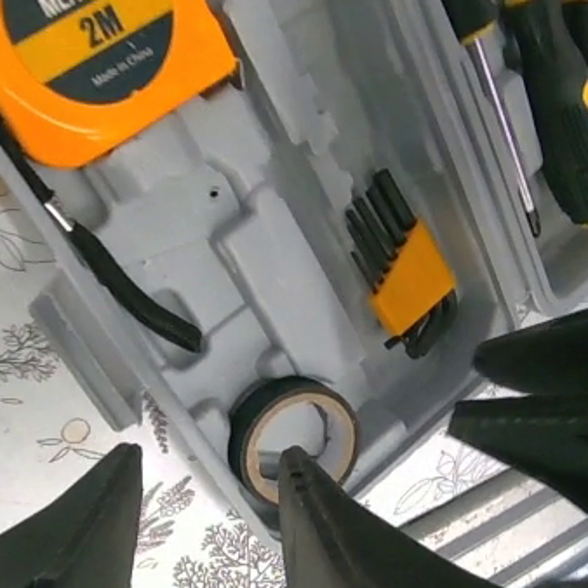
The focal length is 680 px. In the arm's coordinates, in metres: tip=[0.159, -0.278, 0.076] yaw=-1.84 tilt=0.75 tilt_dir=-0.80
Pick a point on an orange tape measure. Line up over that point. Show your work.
Orange tape measure: pixel (89, 35)
Going straight down, the gripper lands at: (151, 414)
Gap right in the image ≈ -0.012 m
Gap up in the image ≈ 0.092 m
Image right, in the arm's axes = (cos(yaw), sin(yaw)) = (cos(-1.84), sin(-1.84)) = (-0.266, -0.964)
Image up, in the arm's axes = (-sin(yaw), cos(yaw)) = (0.964, -0.266)
Move = gap right × image right + gap up × image up = -0.012 × (-0.266, -0.964) + 0.092 × (0.964, -0.266) = (0.092, -0.013) m
Target = tip + move = (0.159, -0.278) + (0.092, -0.013) = (0.251, -0.291) m
Distance to move = √(0.092² + (-0.013)²) = 0.093 m
Lined up before moving (within 0.02 m)? 0.093 ≥ 0.02, so no
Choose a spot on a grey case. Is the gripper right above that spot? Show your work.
Grey case: pixel (263, 244)
Going straight down, the gripper lands at: (151, 414)
Gap right in the image ≈ 0.040 m
Gap up in the image ≈ 0.043 m
Image right, in the arm's axes = (cos(yaw), sin(yaw)) = (cos(-1.84), sin(-1.84)) = (-0.266, -0.964)
Image up, in the arm's axes = (-sin(yaw), cos(yaw)) = (0.964, -0.266)
Move = gap right × image right + gap up × image up = 0.040 × (-0.266, -0.964) + 0.043 × (0.964, -0.266) = (0.031, -0.050) m
Target = tip + move = (0.159, -0.278) + (0.031, -0.050) = (0.190, -0.328) m
Distance to move = √(0.031² + (-0.050)²) = 0.059 m
Lined up (within 0.02 m)? 0.059 ≥ 0.02, so no
